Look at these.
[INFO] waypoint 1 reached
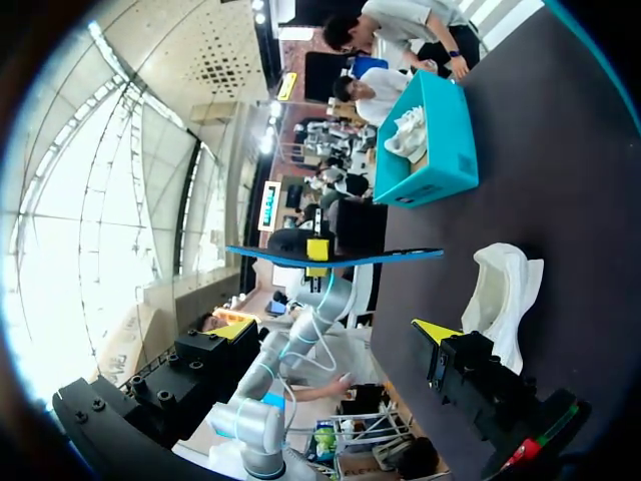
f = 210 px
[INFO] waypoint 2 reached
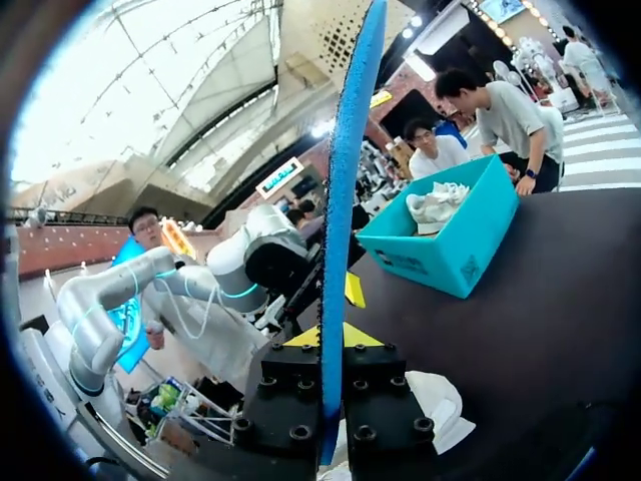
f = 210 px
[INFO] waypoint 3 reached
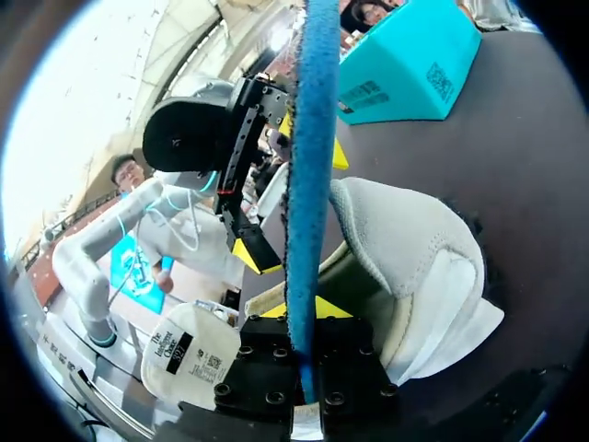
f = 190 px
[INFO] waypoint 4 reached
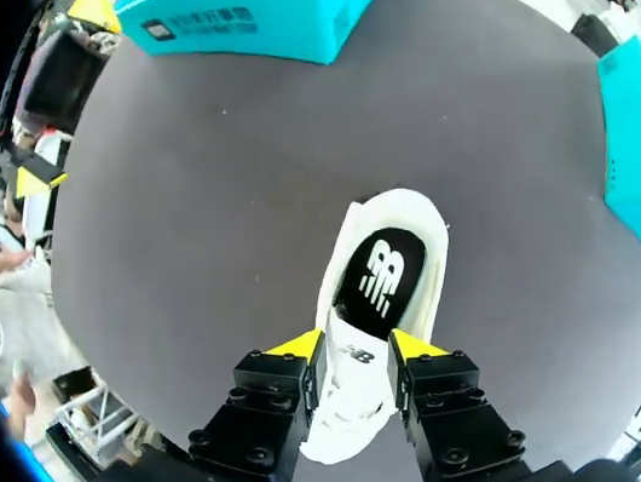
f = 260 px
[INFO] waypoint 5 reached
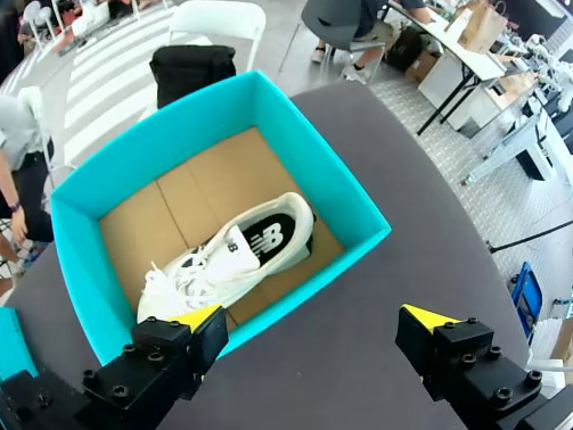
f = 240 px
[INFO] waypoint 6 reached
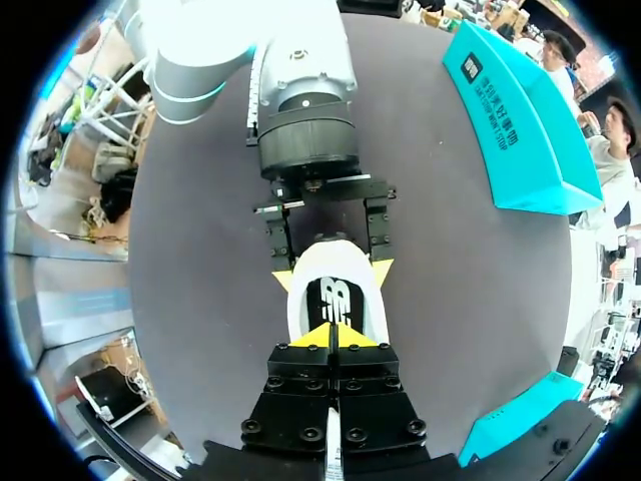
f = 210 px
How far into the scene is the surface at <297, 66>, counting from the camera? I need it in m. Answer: Approximately 0.13 m
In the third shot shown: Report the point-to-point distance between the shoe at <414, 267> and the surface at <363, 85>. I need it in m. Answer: Approximately 0.30 m
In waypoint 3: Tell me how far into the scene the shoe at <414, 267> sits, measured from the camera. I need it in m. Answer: Approximately 0.05 m
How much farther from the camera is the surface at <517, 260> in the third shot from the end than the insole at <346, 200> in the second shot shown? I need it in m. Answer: 0.16 m
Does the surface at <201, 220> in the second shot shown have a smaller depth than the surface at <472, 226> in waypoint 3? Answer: No
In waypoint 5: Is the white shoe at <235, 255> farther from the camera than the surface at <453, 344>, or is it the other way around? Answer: The white shoe at <235, 255>
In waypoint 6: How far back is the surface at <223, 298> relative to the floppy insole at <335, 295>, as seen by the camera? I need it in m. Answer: Approximately 0.04 m
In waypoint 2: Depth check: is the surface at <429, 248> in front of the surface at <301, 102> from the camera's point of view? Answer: Yes
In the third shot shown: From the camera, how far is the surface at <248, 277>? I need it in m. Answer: Approximately 0.64 m
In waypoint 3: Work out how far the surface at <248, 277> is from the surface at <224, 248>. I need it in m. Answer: Approximately 0.35 m
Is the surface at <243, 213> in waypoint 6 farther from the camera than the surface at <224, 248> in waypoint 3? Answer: No
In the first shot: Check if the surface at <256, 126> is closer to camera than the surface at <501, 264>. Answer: No
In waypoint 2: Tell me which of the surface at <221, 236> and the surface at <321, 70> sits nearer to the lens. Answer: The surface at <321, 70>
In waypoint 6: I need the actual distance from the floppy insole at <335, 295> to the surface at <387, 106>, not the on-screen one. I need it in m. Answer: Approximately 0.29 m
